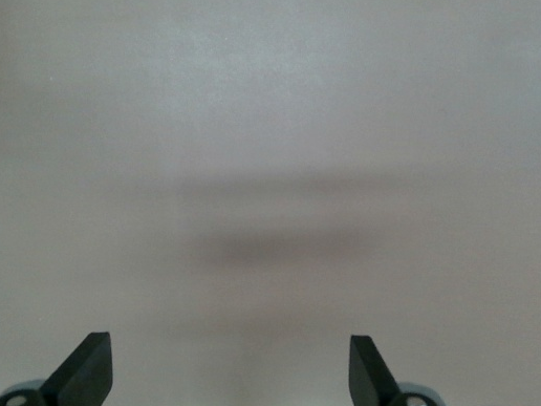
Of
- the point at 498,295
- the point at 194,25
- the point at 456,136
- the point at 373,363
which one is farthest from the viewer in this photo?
the point at 498,295

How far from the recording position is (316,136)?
55.6cm

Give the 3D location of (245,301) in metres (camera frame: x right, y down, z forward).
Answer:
(-0.037, 0.147, 0.606)

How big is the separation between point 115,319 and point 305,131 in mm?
396

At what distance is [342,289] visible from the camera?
604mm

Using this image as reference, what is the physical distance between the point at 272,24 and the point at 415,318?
470 millimetres

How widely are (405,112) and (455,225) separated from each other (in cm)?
17.9

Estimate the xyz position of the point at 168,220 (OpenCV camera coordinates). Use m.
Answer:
(-0.146, 0.025, 0.577)

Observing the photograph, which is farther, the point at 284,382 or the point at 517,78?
the point at 284,382

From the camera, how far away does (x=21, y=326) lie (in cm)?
60.8

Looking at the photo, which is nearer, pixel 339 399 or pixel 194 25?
pixel 194 25

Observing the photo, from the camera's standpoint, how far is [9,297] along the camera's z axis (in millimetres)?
598

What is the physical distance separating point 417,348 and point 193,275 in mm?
361

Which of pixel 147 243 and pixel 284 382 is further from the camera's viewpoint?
pixel 284 382

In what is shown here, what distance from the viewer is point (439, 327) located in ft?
2.038

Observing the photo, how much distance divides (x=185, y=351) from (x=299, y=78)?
0.438m

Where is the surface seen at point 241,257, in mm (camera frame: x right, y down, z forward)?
(-42, 79, 591)

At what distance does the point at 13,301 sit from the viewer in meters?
0.600

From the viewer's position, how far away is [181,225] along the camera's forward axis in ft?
1.899

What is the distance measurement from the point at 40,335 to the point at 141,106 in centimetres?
38.4

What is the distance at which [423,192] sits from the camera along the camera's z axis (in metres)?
0.575

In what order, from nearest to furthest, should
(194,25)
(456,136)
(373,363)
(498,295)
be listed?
(373,363), (194,25), (456,136), (498,295)

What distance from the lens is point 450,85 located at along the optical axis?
544 millimetres
